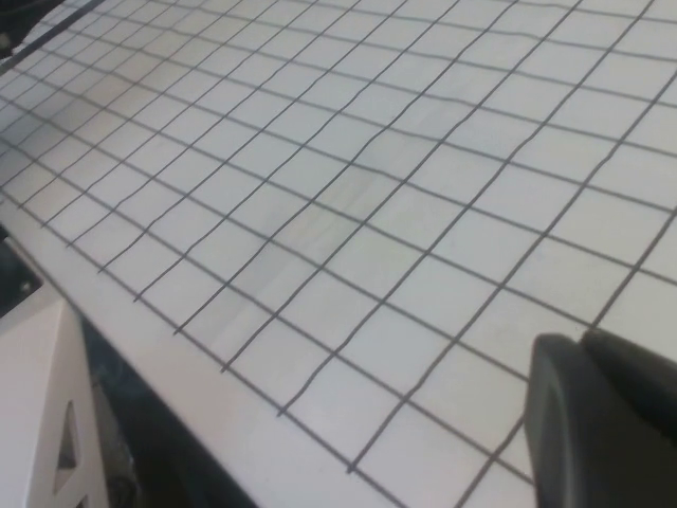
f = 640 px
Operator: Depth ordering question: the spot at column 174, row 204 in front of the spot at column 347, row 398 relative to the camera? (Y/N)
Robot: N
Operator: Depth ordering question: the spot at column 142, row 223 in front of the spot at column 271, row 407 relative to the camera? (Y/N)
Robot: N
Operator: Depth ordering question: the spot at column 222, row 30 in front of the spot at column 296, row 403 relative to the camera? (Y/N)
Robot: N
Operator: What's the distance to the spot at column 151, row 283 from the camera position, in cm? Reply in plain English.
Robot: Somewhere near 40.9 centimetres.
